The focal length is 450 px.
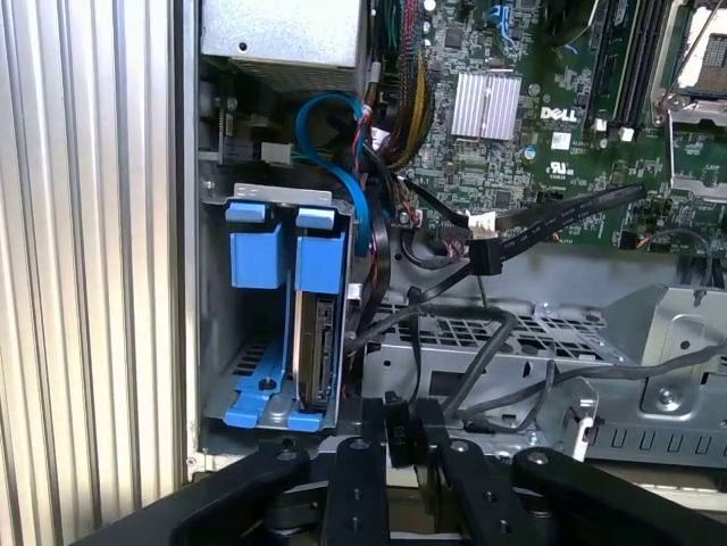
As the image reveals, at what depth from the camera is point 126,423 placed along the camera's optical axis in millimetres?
406

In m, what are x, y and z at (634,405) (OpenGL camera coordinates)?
(0.174, -0.082, -0.287)

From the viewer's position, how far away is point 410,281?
0.361 m

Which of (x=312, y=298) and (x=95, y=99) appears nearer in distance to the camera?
(x=312, y=298)

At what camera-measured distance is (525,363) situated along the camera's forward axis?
11.07 inches

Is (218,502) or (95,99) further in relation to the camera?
(95,99)

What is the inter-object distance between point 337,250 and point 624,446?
238mm

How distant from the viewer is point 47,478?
42.3 centimetres

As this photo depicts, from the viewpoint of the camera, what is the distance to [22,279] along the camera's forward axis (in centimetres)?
37.4

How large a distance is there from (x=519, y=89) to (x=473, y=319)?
0.550 ft

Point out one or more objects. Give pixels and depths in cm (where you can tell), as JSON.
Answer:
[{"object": "blue cable", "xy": [341, 170]}, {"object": "small black plug", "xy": [400, 430], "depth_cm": 14.8}, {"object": "motherboard", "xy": [511, 68], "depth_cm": 30.9}]

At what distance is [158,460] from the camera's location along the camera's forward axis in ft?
1.365

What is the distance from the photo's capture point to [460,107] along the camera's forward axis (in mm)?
311

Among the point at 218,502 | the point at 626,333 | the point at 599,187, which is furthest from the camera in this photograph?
the point at 599,187

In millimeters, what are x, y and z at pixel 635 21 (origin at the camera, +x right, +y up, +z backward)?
(181, 171, -295)

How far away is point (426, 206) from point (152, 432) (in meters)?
0.319

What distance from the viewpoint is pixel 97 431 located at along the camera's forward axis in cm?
40.9

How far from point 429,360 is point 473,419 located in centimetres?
4.4
